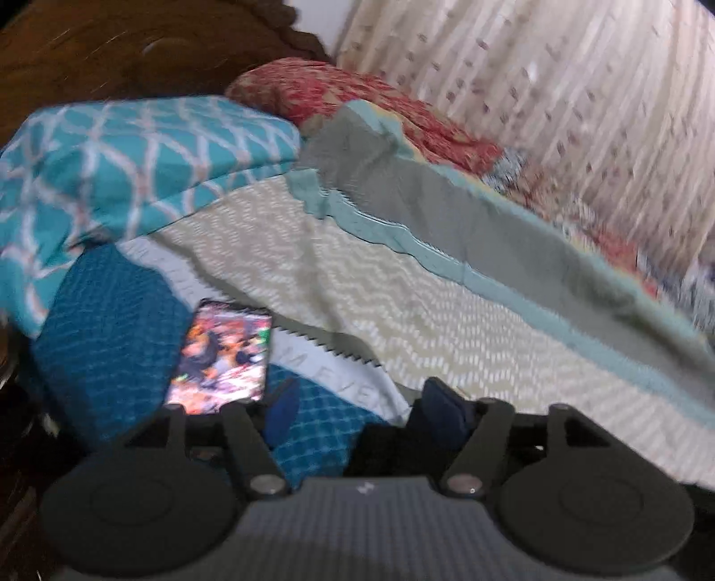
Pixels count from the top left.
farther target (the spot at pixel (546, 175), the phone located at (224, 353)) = the spot at pixel (546, 175)
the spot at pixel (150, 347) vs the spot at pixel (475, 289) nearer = the spot at pixel (150, 347)
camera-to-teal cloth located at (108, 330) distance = 8.7 in
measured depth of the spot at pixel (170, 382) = 8.4 in
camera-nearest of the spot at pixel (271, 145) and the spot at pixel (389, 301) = the spot at pixel (389, 301)
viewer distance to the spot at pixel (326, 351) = 11.8 in
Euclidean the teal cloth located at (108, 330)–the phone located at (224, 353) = 4.3 in
